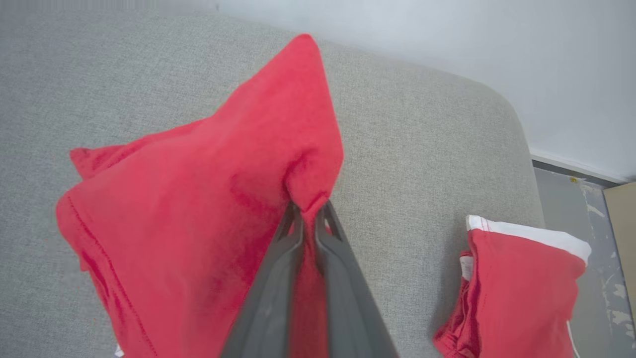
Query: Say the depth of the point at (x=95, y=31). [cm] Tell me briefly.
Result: Close to 25.1 cm.
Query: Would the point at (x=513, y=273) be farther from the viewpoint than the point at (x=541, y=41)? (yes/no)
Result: no
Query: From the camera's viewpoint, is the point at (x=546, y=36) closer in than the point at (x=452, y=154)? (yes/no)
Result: no
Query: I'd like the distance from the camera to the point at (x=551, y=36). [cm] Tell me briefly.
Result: Around 38.6 cm.
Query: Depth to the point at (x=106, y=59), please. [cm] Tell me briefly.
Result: Maybe 24.1 cm.
